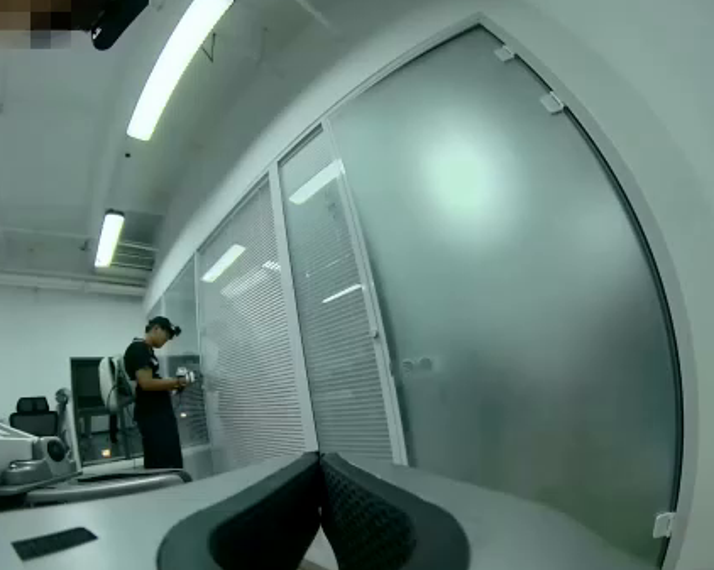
farther of pixel [494, 334] and pixel [175, 120] = pixel [175, 120]
pixel [420, 408] / pixel [181, 295] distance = 2.46 m
pixel [224, 166] z-depth = 1.94 m
pixel [420, 408] camera range = 0.79 m
